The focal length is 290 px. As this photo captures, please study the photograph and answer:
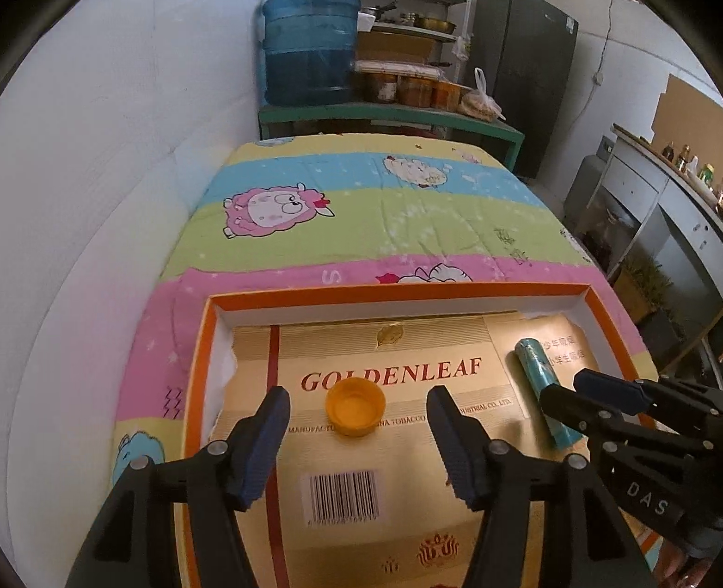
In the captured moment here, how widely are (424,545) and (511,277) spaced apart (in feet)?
0.737

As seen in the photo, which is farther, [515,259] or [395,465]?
[515,259]

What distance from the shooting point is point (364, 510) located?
106 mm

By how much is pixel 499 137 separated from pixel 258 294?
905 millimetres

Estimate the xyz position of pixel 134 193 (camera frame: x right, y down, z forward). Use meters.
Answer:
(-0.196, -0.093, 0.177)

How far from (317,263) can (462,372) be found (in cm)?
13.8

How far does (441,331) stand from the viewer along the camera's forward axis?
0.611 feet

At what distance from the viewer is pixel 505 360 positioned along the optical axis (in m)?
0.173

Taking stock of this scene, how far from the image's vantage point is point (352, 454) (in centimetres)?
12.6

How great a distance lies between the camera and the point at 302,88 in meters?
0.616

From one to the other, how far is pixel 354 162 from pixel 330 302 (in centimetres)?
28.3

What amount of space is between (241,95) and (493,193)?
20.98 inches

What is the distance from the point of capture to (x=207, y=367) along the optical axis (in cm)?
13.8

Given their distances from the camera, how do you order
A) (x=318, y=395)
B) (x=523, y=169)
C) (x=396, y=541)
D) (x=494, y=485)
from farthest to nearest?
(x=523, y=169) > (x=318, y=395) > (x=396, y=541) > (x=494, y=485)

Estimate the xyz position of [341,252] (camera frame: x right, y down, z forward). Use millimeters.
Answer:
(-17, -35, 240)

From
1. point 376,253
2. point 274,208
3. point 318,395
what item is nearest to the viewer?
point 318,395

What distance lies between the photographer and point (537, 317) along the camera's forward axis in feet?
0.661

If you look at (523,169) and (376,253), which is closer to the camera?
(376,253)

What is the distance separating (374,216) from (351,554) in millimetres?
275

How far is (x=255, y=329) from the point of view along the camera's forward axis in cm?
17.8

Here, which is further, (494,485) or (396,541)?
(396,541)

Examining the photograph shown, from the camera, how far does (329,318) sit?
0.181 m

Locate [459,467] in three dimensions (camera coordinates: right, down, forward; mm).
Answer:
(31, 54, 73)
